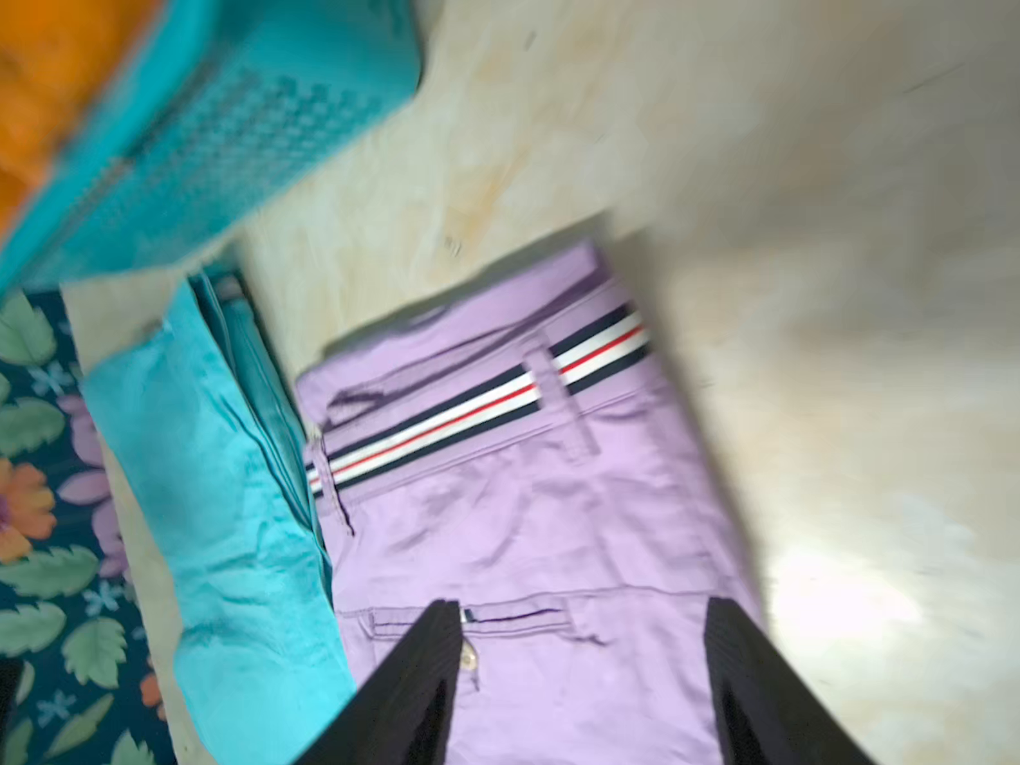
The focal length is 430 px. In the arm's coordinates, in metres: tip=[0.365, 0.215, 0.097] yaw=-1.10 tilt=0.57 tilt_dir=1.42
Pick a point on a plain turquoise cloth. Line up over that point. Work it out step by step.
Plain turquoise cloth: pixel (263, 677)
Going straight down, the gripper lands at: (655, 503)
Gap right in the image ≈ -0.271 m
Gap up in the image ≈ -0.174 m
Image right, in the arm's axes = (cos(yaw), sin(yaw)) = (cos(-1.10), sin(-1.10)) = (0.454, -0.891)
Image up, in the arm's axes = (-sin(yaw), cos(yaw)) = (0.891, 0.454)
Move = gap right × image right + gap up × image up = -0.271 × (0.454, -0.891) + (-0.174) × (0.891, 0.454) = (-0.278, 0.162) m
New position = tip + move = (0.365, 0.215) + (-0.278, 0.162) = (0.087, 0.377) m
Distance to move = √((-0.278)² + 0.162²) = 0.322 m
Lined up before moving (within 0.02 m)? 0.322 ≥ 0.02, so no
